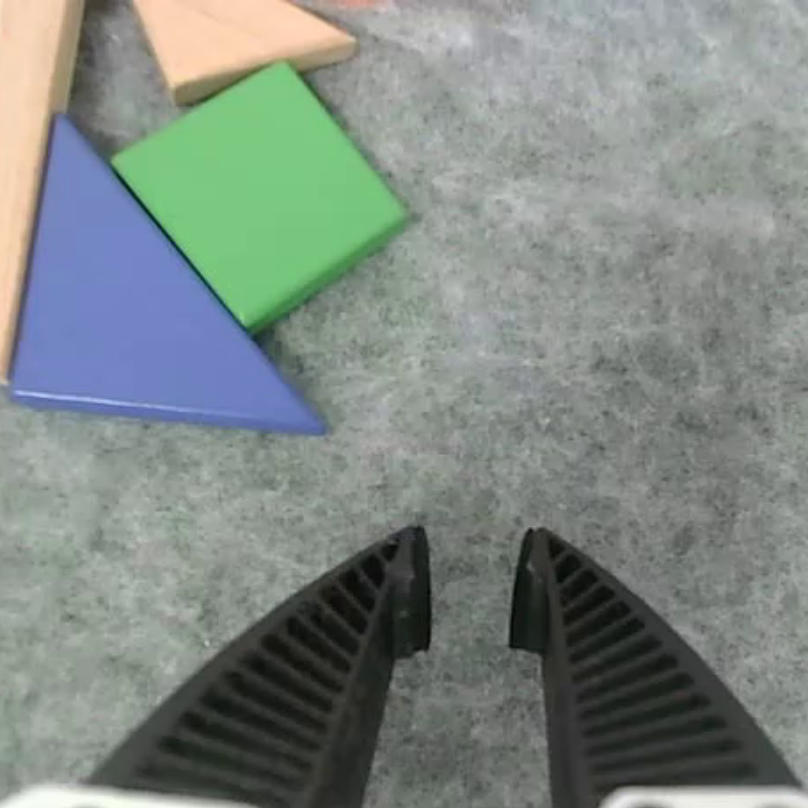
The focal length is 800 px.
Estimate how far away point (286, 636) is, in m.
0.100
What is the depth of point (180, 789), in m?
0.077
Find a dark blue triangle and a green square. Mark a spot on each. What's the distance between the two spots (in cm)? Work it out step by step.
Dark blue triangle: at (119, 311), depth ≈ 12.8 cm
Green square: at (256, 185), depth ≈ 13.7 cm
Difference in the image plane ≈ 3.0 cm
Depth difference = 13.7 − 12.8 = 0.9 cm
Distance = √(difference in the image plane² + depth difference²) = √(3.0² + 0.9²) = 3.1 cm
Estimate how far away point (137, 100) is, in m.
0.144
